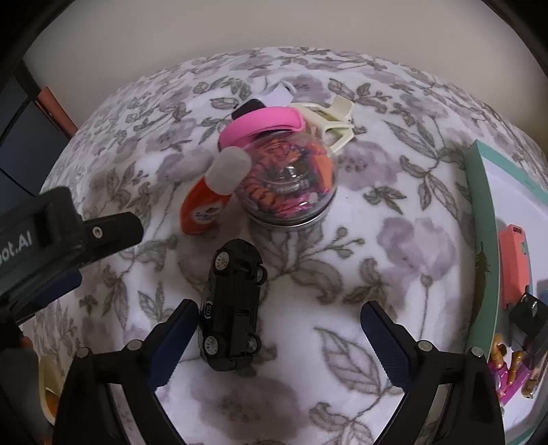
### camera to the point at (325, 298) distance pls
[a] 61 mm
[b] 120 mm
b

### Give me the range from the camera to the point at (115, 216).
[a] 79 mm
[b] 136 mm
a

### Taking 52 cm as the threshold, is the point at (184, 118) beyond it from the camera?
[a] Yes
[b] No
b

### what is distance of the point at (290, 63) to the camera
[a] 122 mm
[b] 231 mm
b

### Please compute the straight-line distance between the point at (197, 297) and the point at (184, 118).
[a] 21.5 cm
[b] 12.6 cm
a

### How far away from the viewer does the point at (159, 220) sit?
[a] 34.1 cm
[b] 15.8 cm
b

